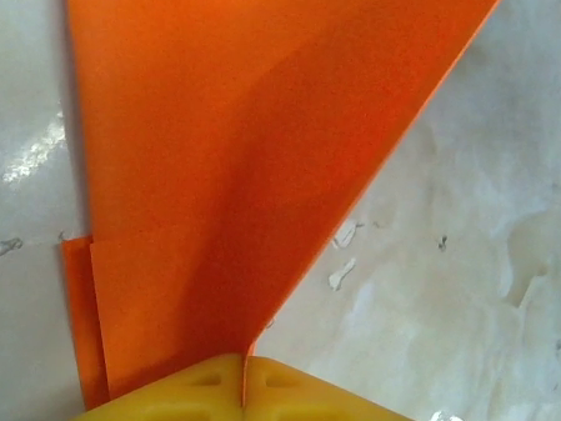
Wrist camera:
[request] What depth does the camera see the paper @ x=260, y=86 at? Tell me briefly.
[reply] Roughly 106mm.
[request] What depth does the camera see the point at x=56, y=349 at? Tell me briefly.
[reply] Roughly 77mm.
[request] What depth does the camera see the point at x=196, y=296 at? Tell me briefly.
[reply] Roughly 92mm.
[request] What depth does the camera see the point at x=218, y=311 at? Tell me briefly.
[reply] Roughly 95mm.
